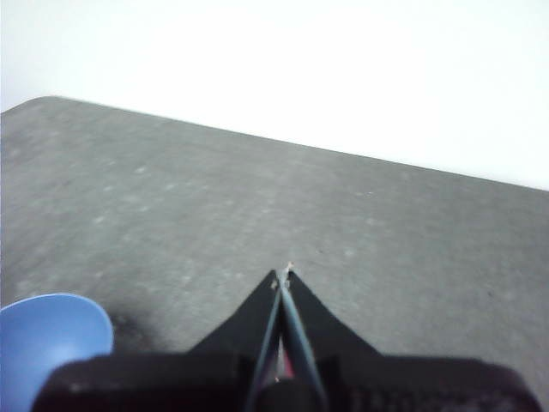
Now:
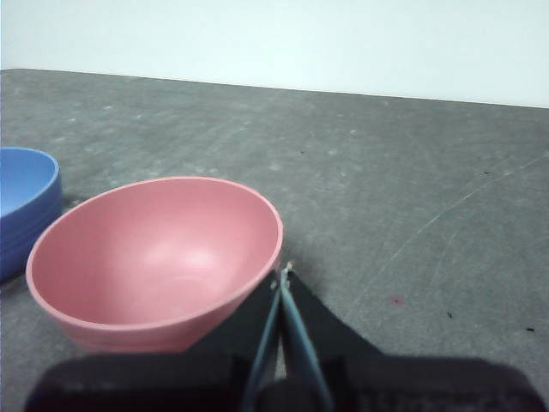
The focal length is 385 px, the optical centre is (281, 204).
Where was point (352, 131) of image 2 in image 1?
[371, 222]
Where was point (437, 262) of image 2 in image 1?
out of view
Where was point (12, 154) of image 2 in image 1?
[69, 299]
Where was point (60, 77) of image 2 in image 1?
[92, 115]
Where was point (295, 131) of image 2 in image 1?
[316, 219]
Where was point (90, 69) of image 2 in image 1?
[120, 105]
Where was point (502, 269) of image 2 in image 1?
out of view
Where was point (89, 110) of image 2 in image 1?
[123, 173]
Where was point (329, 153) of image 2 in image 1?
[347, 256]
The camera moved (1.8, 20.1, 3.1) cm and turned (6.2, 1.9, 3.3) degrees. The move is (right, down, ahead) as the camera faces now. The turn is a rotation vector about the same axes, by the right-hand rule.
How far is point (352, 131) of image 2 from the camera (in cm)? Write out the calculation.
Same point in image 1: (371, 222)
Lens distortion: small
With the camera's turn undone = (371, 222) rotated by (-6.2, -1.9, -3.3) degrees = (361, 259)
Shift in y = 259 - 131 = 128 px
Pixels from centre = 259 - 204 = 55 px
Depth = (focal length * move down - pixels from centre * move ahead) / shift = (385 * 20.1 - 55 * 3.1) / 128 = (7738.5 - 170.5) / 128 = 7568 / 128 = 59.1 cm
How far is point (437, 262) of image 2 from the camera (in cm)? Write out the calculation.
Same point in image 1: out of view, so can't triangulate
Depth by eye: about 33.3 cm
